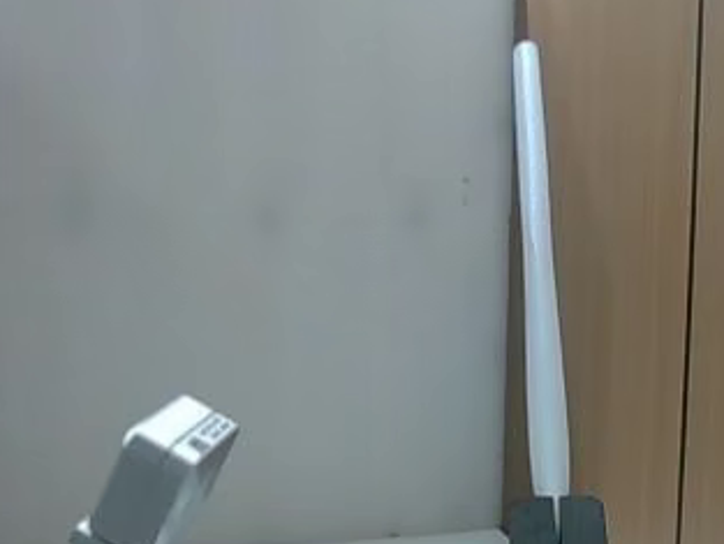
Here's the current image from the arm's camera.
[request] If you measured straight from the straw near (540, 272) to the spot at (107, 255) with a ruler, what would you get?
[reply] 74 cm
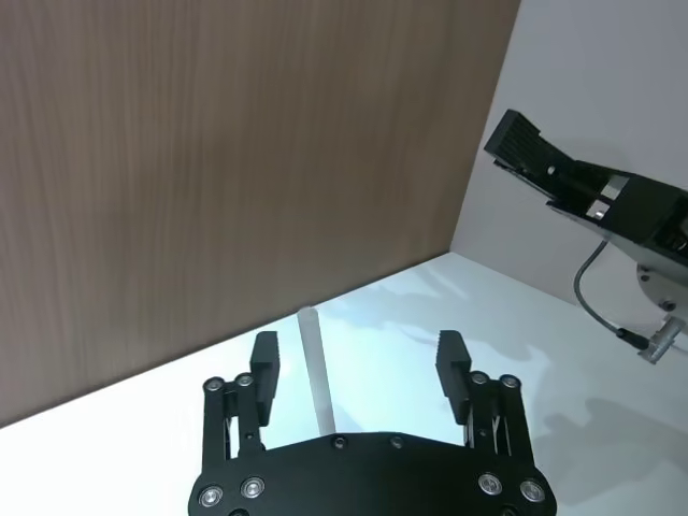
[request] If you measured straight from the spot at (627, 411) to the spot at (524, 111) with a ruler, what would you get?
[reply] 46 cm
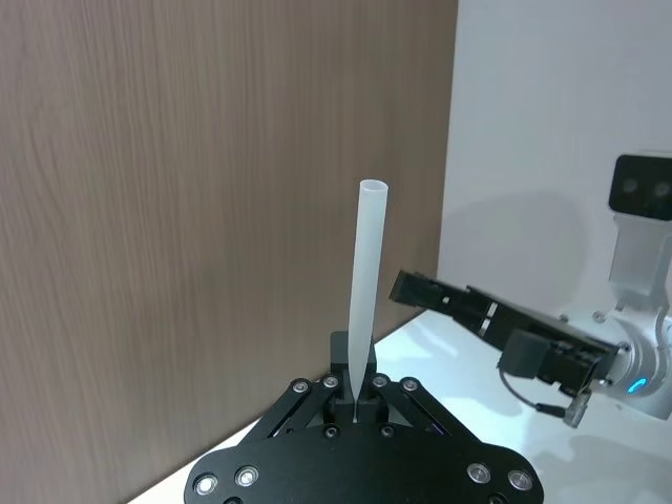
[request] If you measured straight from the spot at (627, 105) to the straw near (368, 282) with a ruler, what would you get?
[reply] 63 cm
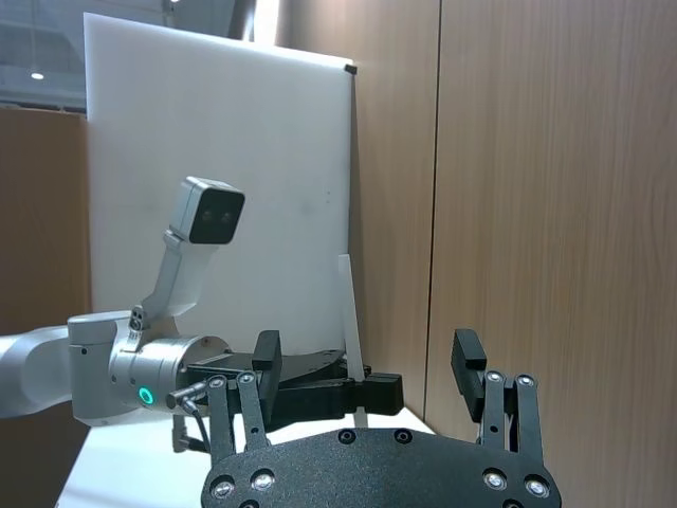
[request] If you measured straight from the spot at (71, 382) to the white board near (213, 139) with a ruler, what would you get?
[reply] 61 cm
